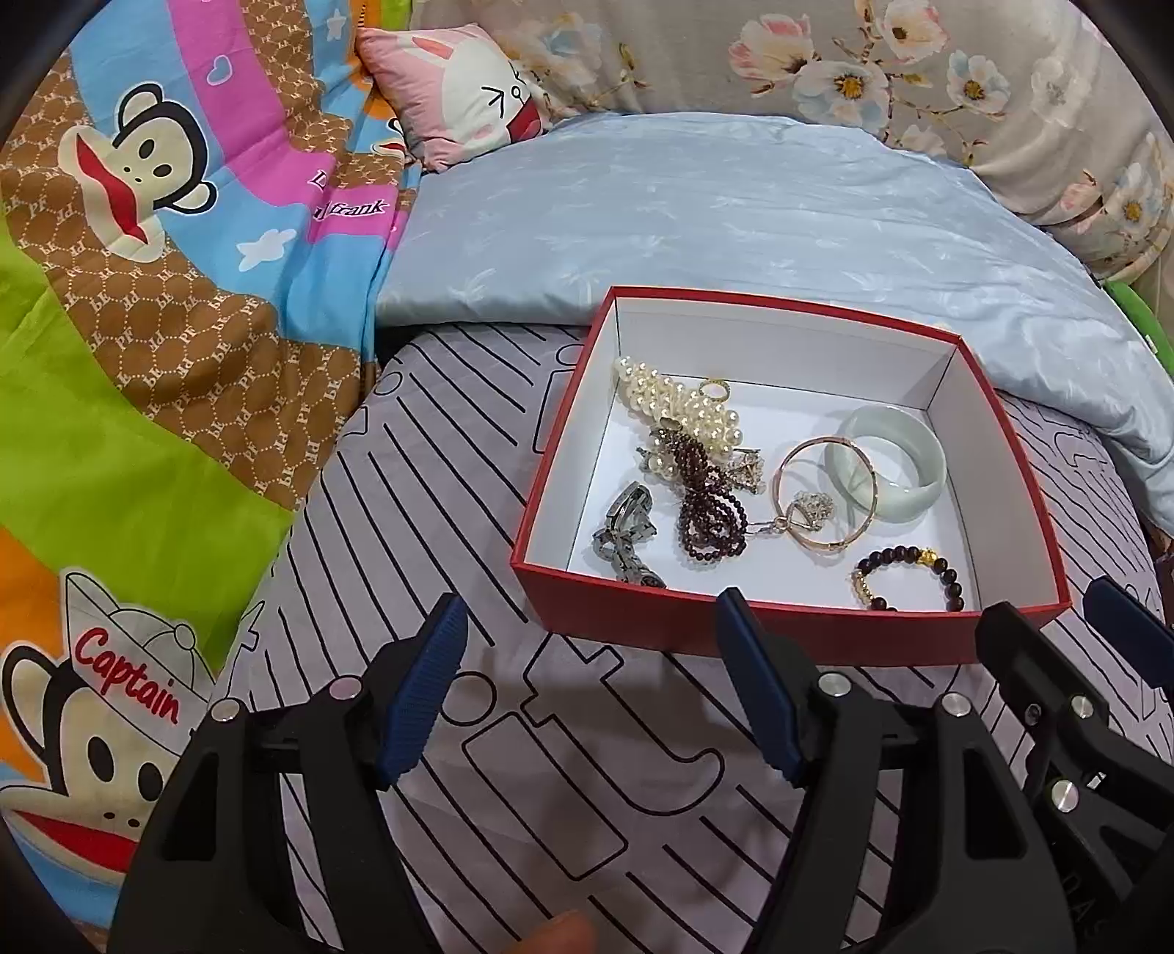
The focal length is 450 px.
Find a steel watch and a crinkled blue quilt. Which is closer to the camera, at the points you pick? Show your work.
Steel watch: pixel (628, 533), depth ~ 20.8 cm
Crinkled blue quilt: pixel (734, 213), depth ~ 38.3 cm
Compare the depths: 20.8 < 38.3
Closer: steel watch
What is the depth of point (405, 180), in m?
0.540
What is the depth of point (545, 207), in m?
0.421
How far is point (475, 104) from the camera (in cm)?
58.8
